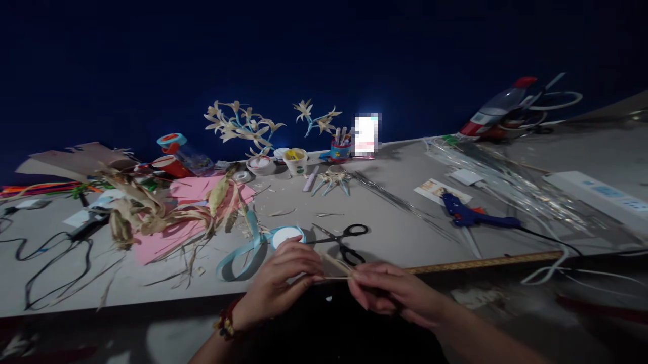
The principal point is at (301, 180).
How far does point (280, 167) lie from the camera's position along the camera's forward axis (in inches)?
21.43

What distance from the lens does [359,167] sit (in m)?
0.51

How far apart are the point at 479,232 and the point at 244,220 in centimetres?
53.5

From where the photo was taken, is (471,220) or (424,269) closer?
(424,269)

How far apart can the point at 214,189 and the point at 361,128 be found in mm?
536

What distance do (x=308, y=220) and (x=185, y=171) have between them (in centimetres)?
48.9

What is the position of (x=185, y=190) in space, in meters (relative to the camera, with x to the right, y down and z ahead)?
(-0.374, 0.043, 0.509)

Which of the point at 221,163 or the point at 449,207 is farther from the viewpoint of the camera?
the point at 221,163

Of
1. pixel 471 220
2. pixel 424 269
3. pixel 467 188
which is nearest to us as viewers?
pixel 424 269

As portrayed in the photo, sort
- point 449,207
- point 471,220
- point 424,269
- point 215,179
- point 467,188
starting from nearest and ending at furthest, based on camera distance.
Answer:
point 424,269 → point 471,220 → point 449,207 → point 467,188 → point 215,179

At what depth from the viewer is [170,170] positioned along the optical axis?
54.7 centimetres

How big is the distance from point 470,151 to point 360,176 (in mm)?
369

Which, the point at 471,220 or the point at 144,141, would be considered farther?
the point at 144,141

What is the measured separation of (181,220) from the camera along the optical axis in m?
0.42

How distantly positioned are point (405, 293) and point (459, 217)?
0.985ft

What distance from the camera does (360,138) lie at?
21.18 inches

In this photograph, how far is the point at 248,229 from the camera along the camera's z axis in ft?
1.29

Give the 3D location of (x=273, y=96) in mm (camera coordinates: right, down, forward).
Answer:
(-105, -403, 572)

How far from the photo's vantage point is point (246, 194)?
0.48 meters

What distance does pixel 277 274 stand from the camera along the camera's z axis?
0.20 meters

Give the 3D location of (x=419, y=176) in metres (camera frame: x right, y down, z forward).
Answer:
(0.339, -0.016, 0.458)

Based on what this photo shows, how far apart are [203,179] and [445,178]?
0.75 metres

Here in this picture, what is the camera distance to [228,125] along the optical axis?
0.30 meters
